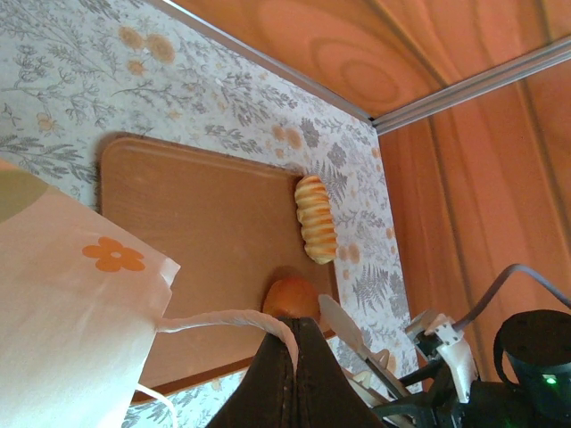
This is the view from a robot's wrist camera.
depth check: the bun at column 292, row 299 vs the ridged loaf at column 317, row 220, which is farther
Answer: The ridged loaf
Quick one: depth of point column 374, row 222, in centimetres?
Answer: 77.8 cm
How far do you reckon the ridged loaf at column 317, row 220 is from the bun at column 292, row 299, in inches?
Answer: 5.4 in
